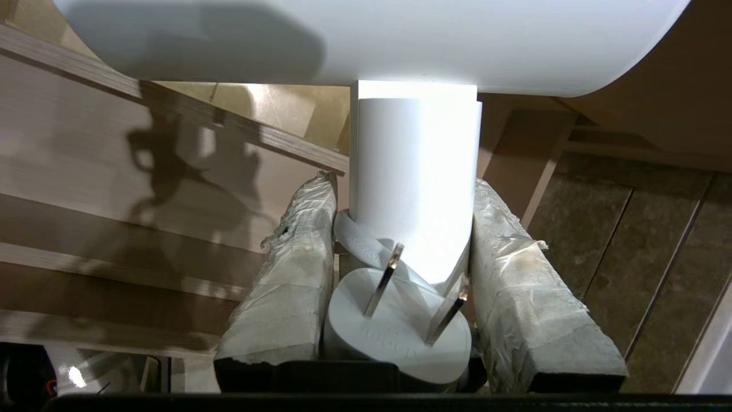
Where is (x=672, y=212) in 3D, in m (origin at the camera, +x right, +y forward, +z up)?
(0.396, 0.475, -0.007)

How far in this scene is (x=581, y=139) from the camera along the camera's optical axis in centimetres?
53.5

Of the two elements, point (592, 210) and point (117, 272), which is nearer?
point (117, 272)

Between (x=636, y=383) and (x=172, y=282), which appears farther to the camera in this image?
(x=636, y=383)

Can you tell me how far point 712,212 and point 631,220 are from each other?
91 millimetres

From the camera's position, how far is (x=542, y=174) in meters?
0.529

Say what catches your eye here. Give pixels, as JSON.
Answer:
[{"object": "hair dryer", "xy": [414, 171]}]

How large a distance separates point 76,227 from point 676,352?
67.7 cm

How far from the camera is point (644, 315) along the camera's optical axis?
471mm

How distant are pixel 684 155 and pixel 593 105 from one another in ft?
0.412

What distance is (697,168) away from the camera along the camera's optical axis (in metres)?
0.462

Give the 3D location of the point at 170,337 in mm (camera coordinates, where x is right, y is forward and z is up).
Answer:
(-167, 305, -109)

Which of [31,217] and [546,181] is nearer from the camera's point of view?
[31,217]

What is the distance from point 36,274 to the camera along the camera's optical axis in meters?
0.295

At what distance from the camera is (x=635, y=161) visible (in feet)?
1.766

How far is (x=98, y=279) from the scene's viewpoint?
324 millimetres

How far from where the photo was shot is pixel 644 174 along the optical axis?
1.708 ft

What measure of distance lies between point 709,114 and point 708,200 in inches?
7.11
